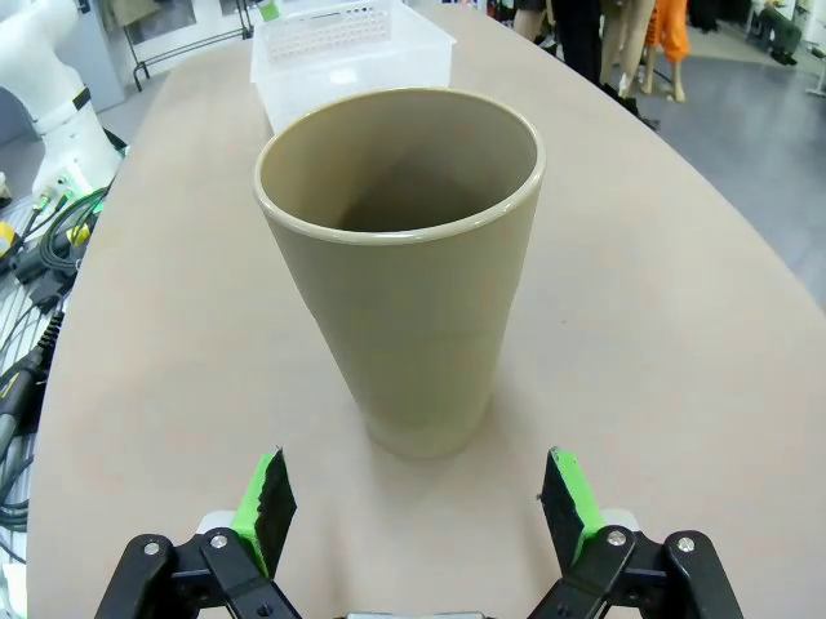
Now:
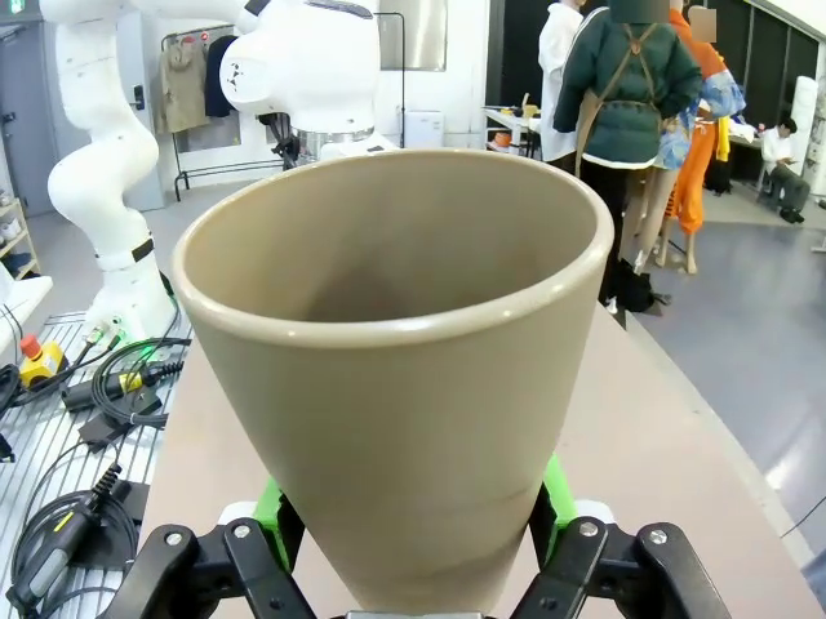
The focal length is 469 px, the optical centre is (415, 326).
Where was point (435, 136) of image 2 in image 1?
out of view
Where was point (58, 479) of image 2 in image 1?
[13, 350]
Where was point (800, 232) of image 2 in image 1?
[793, 74]
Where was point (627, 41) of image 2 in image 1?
out of view
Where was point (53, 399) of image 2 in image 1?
[8, 277]
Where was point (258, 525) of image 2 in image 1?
on the gripper
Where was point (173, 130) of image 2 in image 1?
[124, 24]
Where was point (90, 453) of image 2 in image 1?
[42, 314]
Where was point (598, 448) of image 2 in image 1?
[576, 187]
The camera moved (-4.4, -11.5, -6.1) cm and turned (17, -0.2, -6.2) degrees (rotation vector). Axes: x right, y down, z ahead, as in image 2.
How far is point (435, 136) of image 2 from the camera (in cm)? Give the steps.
In image 1: out of view, so can't triangulate
Depth ≈ 361.4 cm
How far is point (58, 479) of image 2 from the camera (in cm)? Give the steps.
In image 1: (13, 350)
Lens distortion: too large to triangulate
Depth ≈ 53.2 cm
